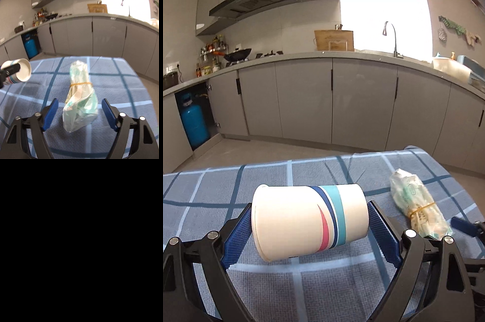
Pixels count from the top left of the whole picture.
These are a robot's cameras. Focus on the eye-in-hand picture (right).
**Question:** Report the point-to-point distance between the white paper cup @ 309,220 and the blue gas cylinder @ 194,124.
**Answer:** Somewhere around 173.1 cm.

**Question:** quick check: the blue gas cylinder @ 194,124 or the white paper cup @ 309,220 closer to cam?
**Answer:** The white paper cup sits closer.

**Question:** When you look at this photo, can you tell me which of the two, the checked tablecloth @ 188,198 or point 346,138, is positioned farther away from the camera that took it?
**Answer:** Point 346,138 is more distant.

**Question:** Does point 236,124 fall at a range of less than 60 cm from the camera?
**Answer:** Nope

